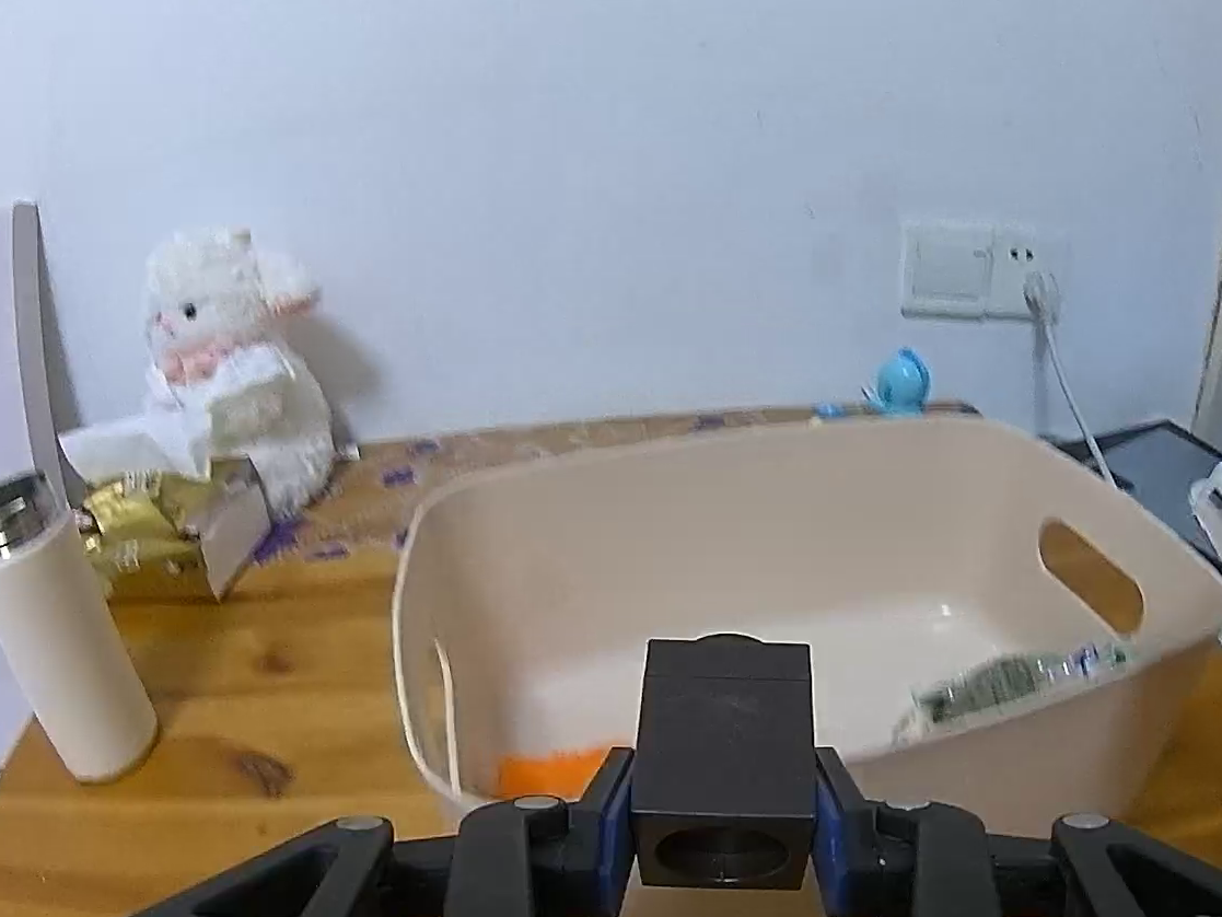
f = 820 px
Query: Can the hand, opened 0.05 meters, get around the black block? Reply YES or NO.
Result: YES.
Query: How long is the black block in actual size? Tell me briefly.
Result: Looks like 0.05 meters.
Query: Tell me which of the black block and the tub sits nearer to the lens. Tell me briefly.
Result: It's the black block.
